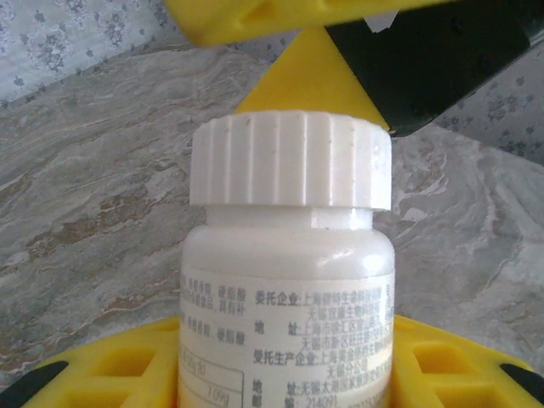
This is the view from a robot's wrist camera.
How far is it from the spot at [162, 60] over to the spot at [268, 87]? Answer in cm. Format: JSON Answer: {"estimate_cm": 49.9}
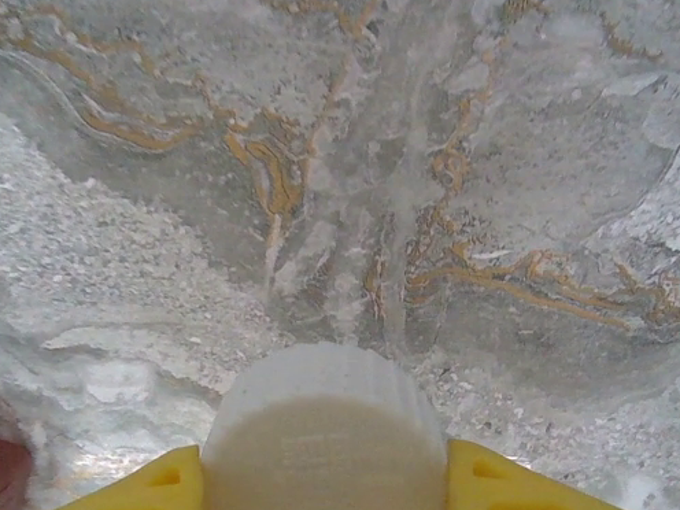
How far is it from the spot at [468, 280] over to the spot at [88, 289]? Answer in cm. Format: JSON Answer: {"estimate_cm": 11.9}
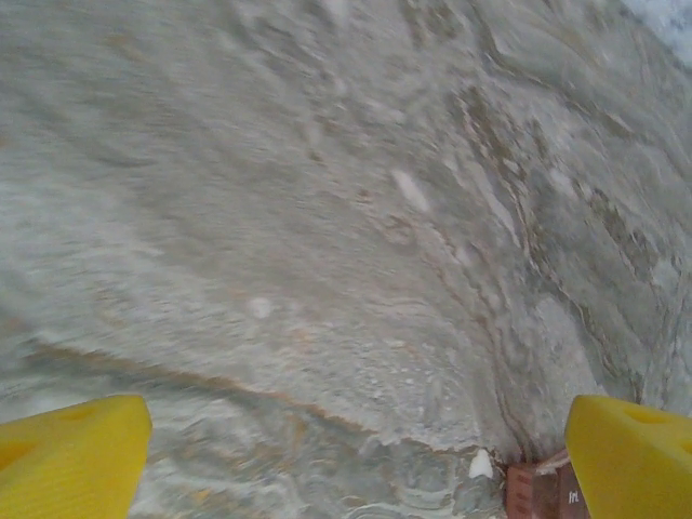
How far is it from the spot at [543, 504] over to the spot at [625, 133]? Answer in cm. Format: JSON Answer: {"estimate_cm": 32.9}
